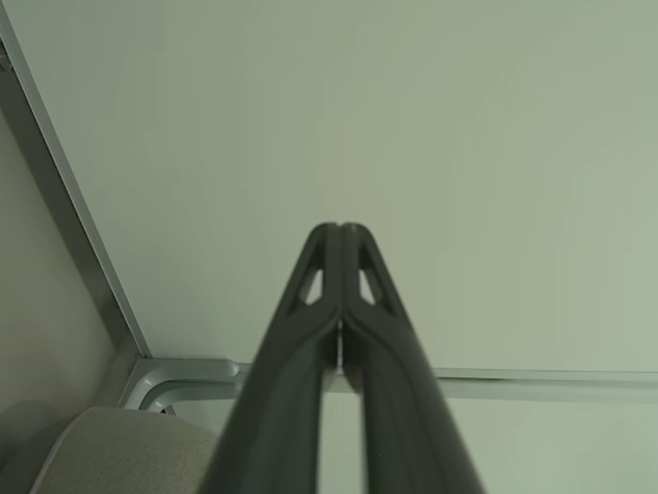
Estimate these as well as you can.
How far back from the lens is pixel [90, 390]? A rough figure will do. Pixel [90, 390] sits about 85 centimetres away.
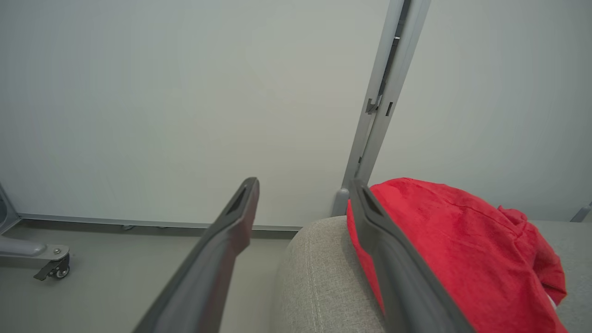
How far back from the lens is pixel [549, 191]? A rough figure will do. Pixel [549, 191] sits about 73 centimetres away.
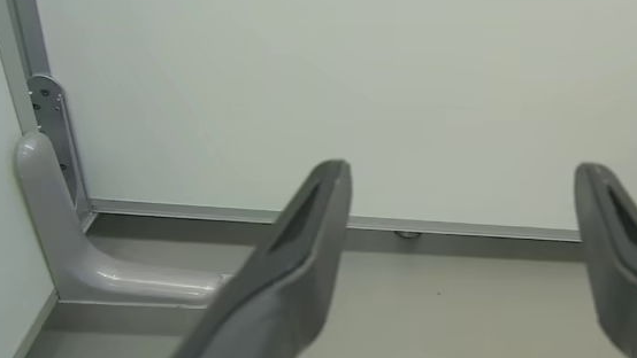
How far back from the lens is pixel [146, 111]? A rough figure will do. Pixel [146, 111] sits about 64 centimetres away.
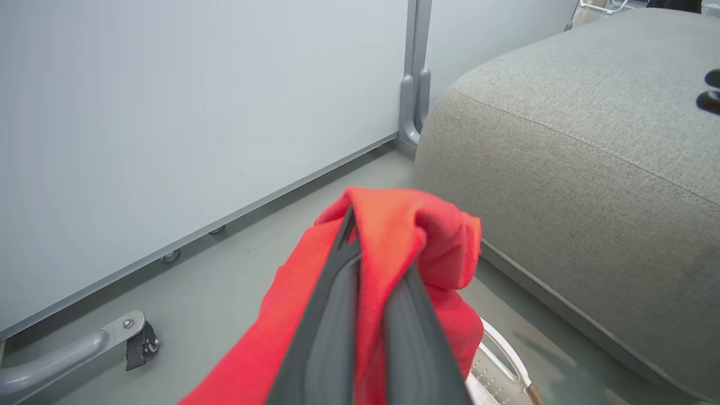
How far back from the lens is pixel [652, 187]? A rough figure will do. Pixel [652, 187] sits about 28 centimetres away.
